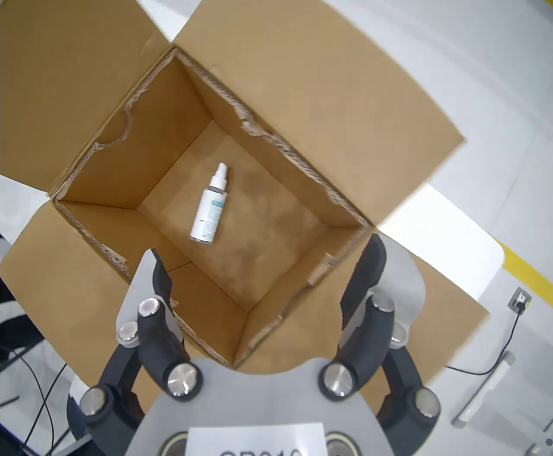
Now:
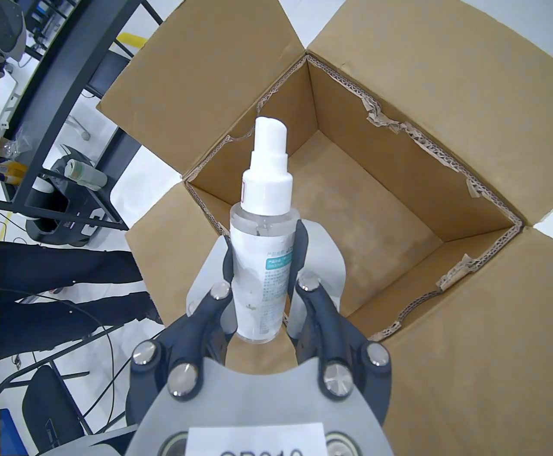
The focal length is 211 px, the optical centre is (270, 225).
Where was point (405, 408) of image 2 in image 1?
hidden
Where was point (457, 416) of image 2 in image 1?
hidden
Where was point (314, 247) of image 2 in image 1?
moved
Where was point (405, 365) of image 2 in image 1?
[284, 351]
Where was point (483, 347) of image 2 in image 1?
[340, 328]
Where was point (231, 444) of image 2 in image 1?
on the gripper
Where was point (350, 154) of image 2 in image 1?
[246, 148]
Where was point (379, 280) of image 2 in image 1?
[281, 266]
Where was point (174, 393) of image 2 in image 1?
on the gripper
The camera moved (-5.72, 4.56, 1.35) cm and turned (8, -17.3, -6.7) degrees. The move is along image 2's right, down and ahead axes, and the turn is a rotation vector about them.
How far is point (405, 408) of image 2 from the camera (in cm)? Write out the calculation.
In image 1: hidden, so can't triangulate
Estimated depth ≈ 16.2 cm
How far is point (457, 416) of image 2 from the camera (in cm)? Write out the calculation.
In image 1: hidden, so can't triangulate
Estimated depth ≈ 14.5 cm
